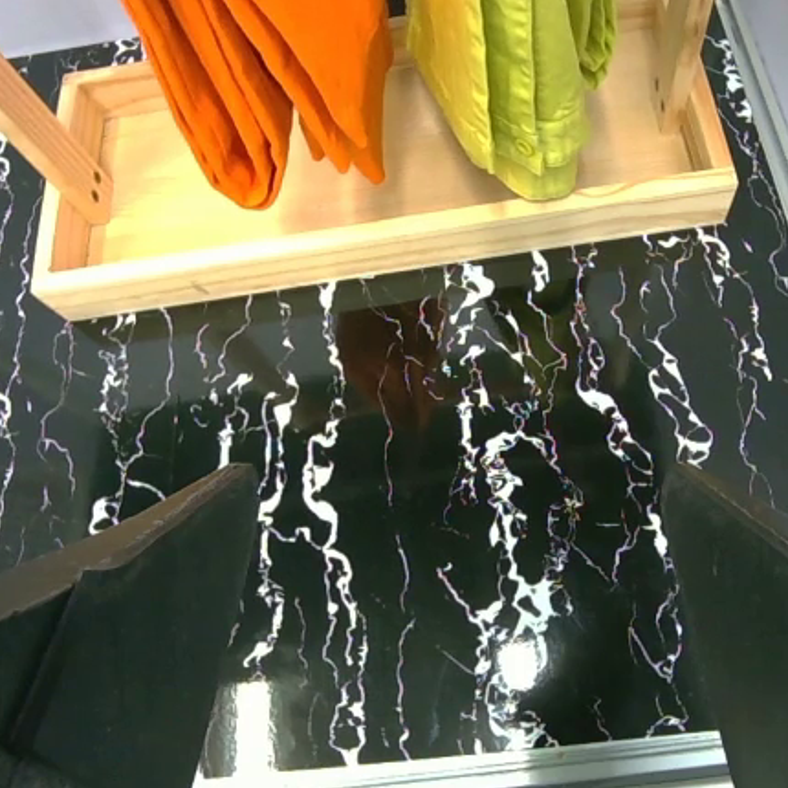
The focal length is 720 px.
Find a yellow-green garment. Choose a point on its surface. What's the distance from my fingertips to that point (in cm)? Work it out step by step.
Where the fingertips would meet: at (456, 482), depth ≈ 14.9 cm
Yellow-green garment: at (514, 19), depth ≈ 38.9 cm
Ahead = object depth - fingertip depth = 38.9 - 14.9 = 24.0 cm
Right of the fingertips ≈ 2.8 cm
Down from the fingertips ≈ -22.1 cm
Distance = sqrt(ahead^2 + right^2 + down^2) = sqrt(24.0^2 + 2.8^2 + (-22.1)^2) = 32.7 cm
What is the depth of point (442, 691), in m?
0.48
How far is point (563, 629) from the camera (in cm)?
48.4
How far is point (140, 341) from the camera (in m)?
0.61
